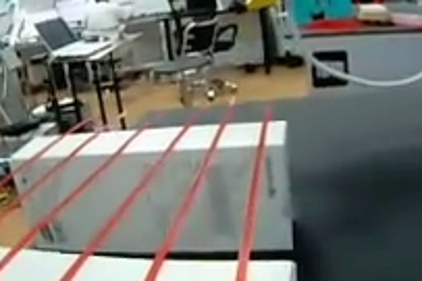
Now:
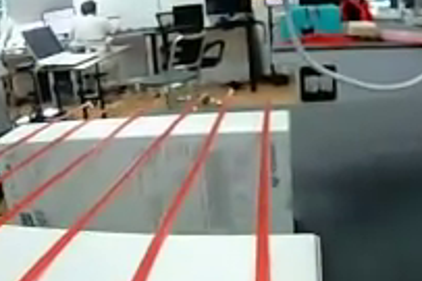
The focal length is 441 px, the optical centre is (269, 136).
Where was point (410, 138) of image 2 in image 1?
[412, 134]
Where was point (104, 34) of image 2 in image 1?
[118, 21]
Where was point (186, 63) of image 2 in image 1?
[199, 50]
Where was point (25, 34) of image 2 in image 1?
[38, 26]
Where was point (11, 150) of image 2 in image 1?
[27, 166]
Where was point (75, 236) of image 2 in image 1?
[88, 259]
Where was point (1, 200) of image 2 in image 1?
[19, 191]
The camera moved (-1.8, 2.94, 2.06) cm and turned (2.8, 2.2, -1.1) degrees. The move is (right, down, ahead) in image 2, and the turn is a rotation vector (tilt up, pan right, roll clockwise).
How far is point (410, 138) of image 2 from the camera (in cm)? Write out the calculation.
In image 1: (412, 134)
Lens distortion: too large to triangulate
Depth by eye: about 63.8 cm
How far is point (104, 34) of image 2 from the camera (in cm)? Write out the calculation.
In image 1: (118, 21)
Lens distortion: too large to triangulate
Depth by eye: about 438.5 cm
